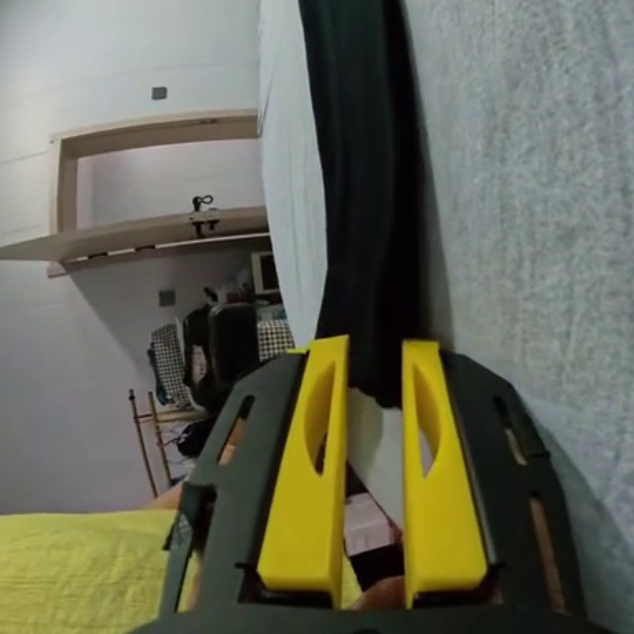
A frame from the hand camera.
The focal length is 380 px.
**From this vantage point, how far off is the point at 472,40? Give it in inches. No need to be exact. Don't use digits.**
Five inches.

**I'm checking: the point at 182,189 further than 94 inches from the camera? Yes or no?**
Yes.

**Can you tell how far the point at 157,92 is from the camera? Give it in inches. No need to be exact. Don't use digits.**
One hundred six inches.

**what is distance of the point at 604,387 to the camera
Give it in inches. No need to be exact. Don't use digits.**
Three inches.

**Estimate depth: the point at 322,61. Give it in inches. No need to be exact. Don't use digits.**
Twelve inches.

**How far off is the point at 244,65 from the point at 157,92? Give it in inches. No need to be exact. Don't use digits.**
Twenty-eight inches.

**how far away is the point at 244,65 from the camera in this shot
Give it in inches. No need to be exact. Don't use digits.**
One hundred eleven inches.

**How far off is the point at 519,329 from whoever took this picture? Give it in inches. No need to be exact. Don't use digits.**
Five inches.

